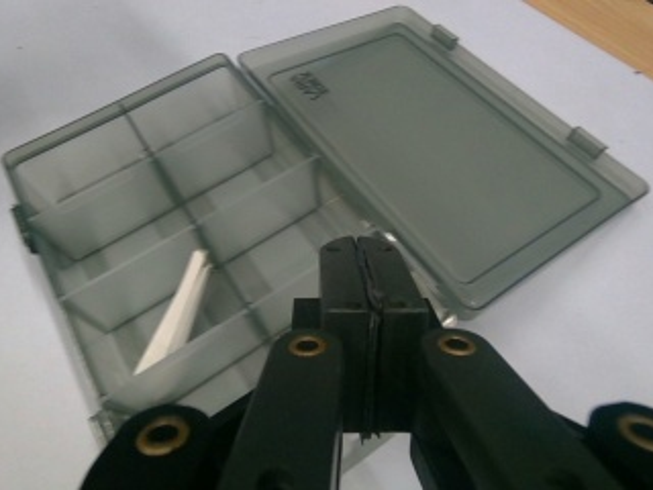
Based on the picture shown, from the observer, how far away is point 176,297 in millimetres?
192

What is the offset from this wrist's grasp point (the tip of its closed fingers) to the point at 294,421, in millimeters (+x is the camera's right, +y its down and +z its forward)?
(-10, 14, -57)

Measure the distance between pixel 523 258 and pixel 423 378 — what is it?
171 millimetres

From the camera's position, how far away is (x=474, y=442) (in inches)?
2.14

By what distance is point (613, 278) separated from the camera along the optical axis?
21.8cm

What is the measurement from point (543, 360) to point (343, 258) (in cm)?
14.8

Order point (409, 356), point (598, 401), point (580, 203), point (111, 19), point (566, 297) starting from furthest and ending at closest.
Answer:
point (111, 19) > point (580, 203) > point (566, 297) > point (598, 401) > point (409, 356)

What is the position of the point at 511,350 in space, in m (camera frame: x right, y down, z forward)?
(0.084, 0.048, 0.204)

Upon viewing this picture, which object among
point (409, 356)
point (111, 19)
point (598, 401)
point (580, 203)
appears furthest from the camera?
point (111, 19)

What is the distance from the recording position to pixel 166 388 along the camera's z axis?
18.1 cm

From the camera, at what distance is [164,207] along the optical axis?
24.0 cm

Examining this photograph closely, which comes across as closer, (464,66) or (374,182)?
(374,182)

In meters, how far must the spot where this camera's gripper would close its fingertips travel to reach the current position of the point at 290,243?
0.123

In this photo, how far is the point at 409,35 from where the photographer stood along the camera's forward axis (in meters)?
0.310

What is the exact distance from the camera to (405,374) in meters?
0.080

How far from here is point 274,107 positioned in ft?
0.734

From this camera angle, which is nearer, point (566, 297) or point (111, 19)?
point (566, 297)

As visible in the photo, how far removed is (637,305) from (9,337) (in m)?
0.304

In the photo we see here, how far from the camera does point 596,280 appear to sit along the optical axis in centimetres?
21.8

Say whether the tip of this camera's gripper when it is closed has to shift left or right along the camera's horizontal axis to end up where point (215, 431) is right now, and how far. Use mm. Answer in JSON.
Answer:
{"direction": "left", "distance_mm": 21}

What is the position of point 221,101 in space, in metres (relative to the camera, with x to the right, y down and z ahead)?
(-0.062, -0.085, 0.260)

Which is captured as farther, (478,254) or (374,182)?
(374,182)

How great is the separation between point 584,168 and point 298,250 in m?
0.167

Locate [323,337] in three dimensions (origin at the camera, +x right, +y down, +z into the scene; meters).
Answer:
(-0.001, 0.015, 0.074)

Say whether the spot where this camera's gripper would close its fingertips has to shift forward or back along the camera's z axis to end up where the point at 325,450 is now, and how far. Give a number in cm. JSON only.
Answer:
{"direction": "back", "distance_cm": 6.2}

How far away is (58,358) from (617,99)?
346mm

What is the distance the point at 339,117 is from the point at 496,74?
0.353 feet
